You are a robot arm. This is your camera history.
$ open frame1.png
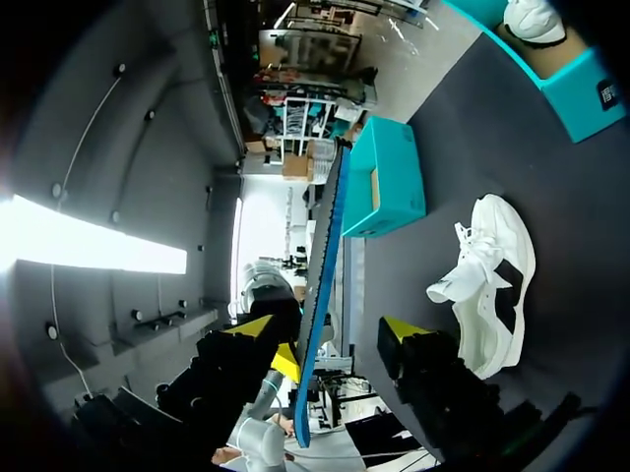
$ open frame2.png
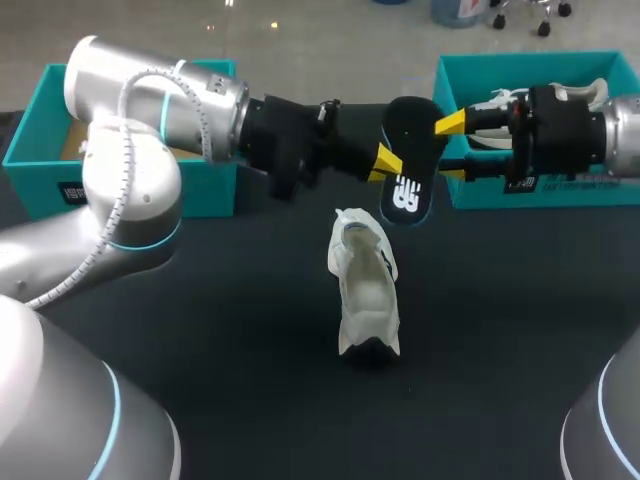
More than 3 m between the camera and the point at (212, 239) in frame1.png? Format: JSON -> {"answer": true}
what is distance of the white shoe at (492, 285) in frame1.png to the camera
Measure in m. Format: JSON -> {"answer_m": 0.20}
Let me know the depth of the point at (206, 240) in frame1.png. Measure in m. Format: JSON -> {"answer_m": 4.45}
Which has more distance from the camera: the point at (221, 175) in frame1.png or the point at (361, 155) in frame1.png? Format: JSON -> {"answer": "point at (221, 175) in frame1.png"}
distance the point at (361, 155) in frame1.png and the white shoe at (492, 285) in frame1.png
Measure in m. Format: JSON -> {"answer_m": 0.67}
